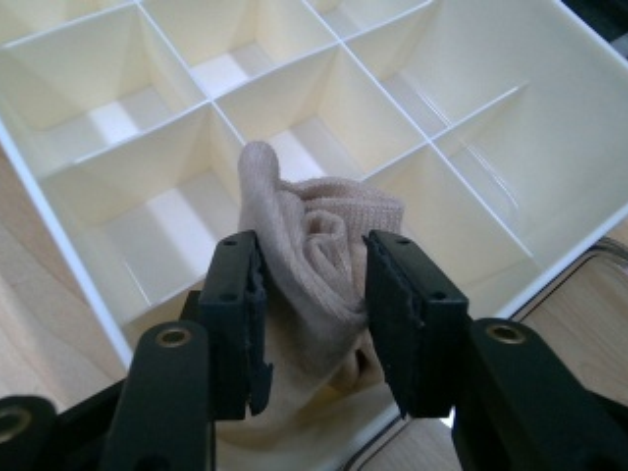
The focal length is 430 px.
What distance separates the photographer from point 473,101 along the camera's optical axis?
21.6cm

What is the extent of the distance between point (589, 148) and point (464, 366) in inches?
6.07

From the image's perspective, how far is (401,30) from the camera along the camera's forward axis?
0.204 metres

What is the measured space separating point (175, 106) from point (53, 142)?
0.058m

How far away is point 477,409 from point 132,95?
202 mm

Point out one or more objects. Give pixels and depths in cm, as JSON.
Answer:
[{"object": "rolled beige sock", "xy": [322, 258], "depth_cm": 10.5}]

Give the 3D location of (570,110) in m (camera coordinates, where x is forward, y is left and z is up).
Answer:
(0.185, -0.105, 0.051)

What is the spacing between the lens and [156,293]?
0.560ft

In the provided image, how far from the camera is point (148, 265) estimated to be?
0.174m

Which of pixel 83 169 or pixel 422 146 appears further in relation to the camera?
pixel 422 146

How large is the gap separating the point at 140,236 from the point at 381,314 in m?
0.125

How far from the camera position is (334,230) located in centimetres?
11.5

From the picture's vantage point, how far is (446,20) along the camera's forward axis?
0.207 meters

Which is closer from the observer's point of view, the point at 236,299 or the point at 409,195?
the point at 236,299

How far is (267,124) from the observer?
0.197 m

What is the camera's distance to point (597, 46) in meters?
0.168

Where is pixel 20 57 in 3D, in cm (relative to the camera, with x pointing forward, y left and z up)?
(15.3, 11.2, 6.8)

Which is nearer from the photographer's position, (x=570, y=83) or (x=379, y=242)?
(x=379, y=242)
